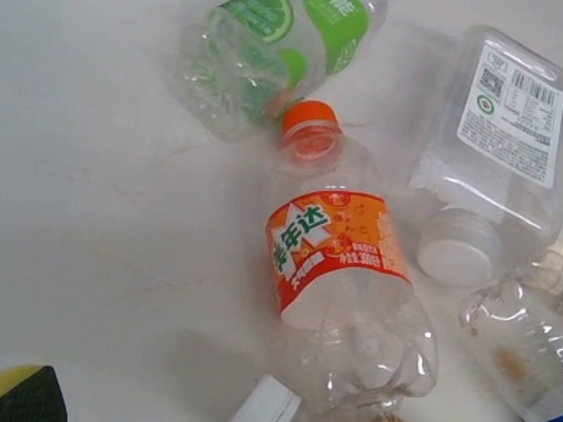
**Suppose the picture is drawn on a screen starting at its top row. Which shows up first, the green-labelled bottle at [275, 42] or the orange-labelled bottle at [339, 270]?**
The green-labelled bottle.

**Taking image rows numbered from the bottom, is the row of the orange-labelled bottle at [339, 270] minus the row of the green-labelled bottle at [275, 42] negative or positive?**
Negative.

